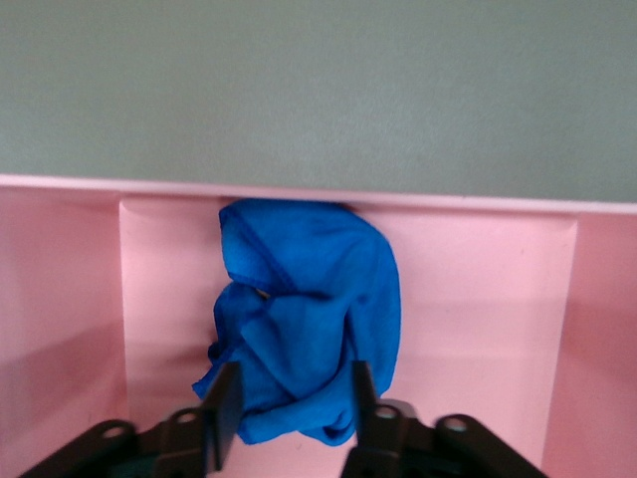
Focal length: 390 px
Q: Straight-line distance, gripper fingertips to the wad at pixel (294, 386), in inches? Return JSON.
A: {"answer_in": 2.4}
